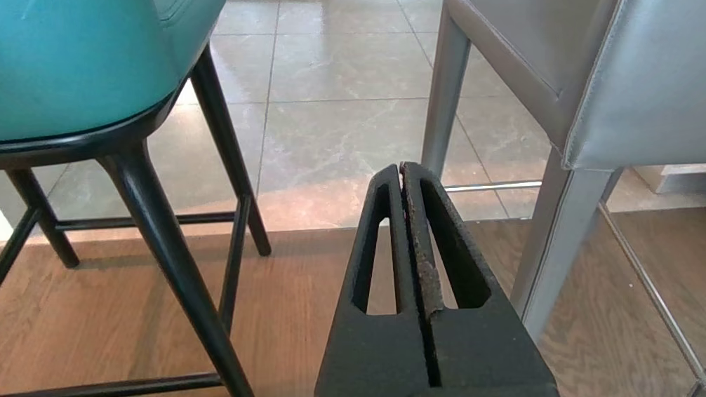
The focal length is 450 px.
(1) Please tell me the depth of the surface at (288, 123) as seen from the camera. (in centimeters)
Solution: 137.1 centimeters from the camera.
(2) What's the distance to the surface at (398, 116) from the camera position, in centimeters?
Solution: 138.7 centimeters from the camera.
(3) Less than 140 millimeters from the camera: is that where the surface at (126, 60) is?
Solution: No
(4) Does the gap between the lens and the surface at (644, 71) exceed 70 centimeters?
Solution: No
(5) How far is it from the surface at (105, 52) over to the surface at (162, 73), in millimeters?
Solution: roughly 55 millimeters
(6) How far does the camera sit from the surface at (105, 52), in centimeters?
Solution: I'd estimate 31.5 centimeters.
